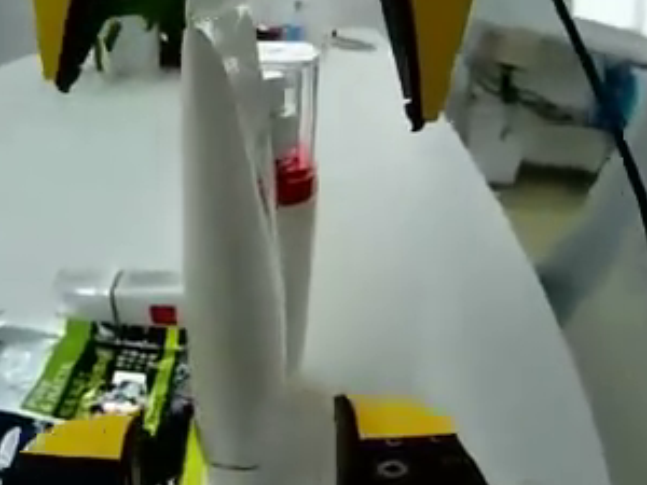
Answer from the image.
In the depth comparison of the tall white tube @ 231,246 and the small white tube @ 124,296, the closer one is the tall white tube.
Between the spot at pixel 29,328 and the spot at pixel 266,432, the one that comes first in depth is the spot at pixel 266,432.
Comparing the spot at pixel 518,74 and the spot at pixel 180,483, the smaller distance from the camera belongs to the spot at pixel 180,483.
When the spot at pixel 559,167 and the spot at pixel 236,255 are compared by camera distance, the farther is the spot at pixel 559,167.
The spot at pixel 587,160 sits 91.4 in from the camera.
The real-world distance between the tall white tube @ 231,246 and the small white tube @ 124,296 is approximately 6.8 in.
